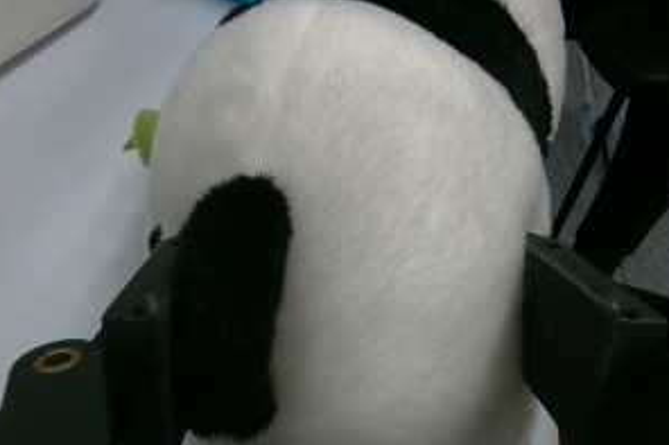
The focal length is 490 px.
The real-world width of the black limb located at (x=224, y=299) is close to 1.7cm.
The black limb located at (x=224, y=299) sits 7.5cm from the camera.
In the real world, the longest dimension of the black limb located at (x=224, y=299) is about 4.3cm.
